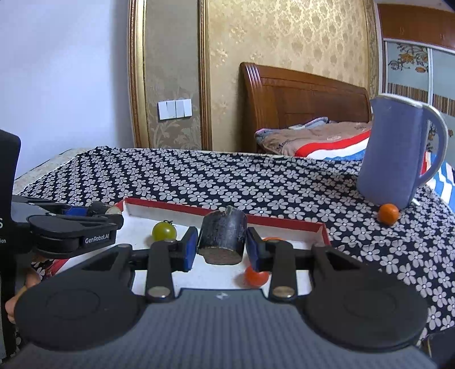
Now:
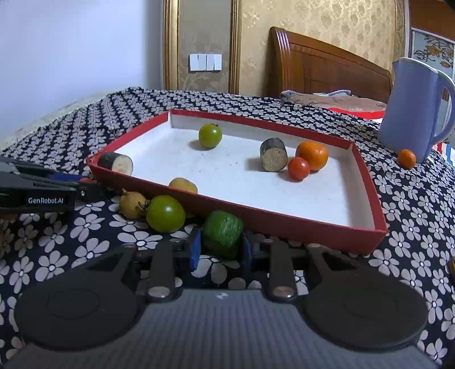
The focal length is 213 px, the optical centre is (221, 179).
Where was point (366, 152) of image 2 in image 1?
[343, 216]
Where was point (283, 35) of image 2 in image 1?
[254, 70]
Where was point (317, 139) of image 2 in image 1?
[283, 226]
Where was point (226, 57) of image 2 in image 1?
[196, 101]
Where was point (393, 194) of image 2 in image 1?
hidden
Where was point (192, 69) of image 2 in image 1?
[161, 117]
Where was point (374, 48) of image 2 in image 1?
[348, 68]
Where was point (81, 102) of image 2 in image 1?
[53, 162]
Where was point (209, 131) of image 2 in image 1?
[162, 233]
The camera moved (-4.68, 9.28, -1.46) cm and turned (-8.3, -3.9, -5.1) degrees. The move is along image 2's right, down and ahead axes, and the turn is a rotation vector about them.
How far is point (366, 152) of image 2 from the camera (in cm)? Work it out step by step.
In image 1: (343, 216)
Lens distortion: too large to triangulate
Depth ≈ 34.2 cm
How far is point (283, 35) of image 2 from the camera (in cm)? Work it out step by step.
In image 1: (254, 70)
Lens distortion: too large to triangulate
Depth ≈ 102.8 cm
